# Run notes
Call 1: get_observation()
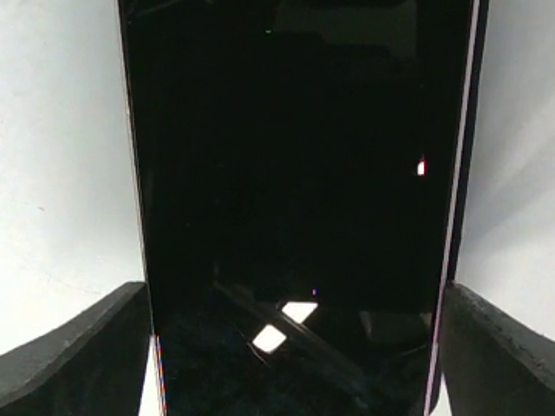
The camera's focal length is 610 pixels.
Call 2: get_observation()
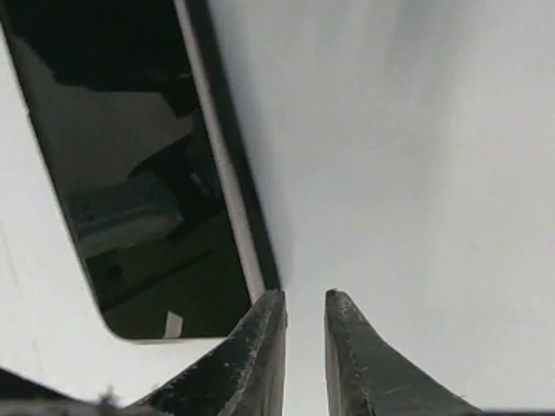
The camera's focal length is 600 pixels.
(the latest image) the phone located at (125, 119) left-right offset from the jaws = Left: 6 centimetres
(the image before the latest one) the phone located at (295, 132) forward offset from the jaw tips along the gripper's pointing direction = 2 centimetres
